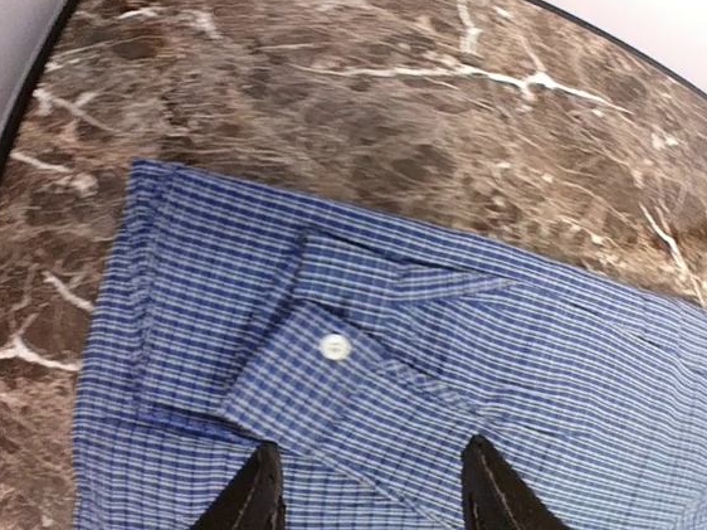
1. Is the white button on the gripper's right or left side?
Left
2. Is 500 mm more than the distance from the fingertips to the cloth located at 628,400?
Yes
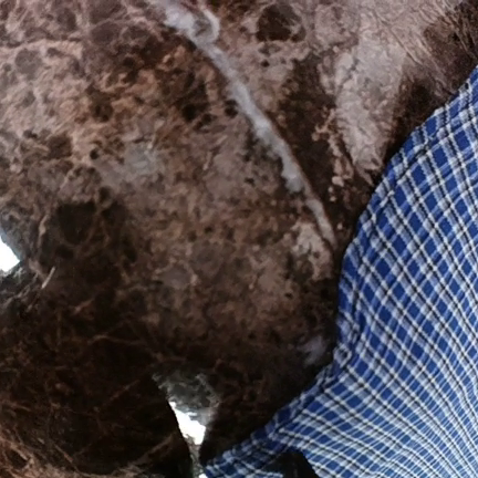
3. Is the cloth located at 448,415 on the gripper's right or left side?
Right
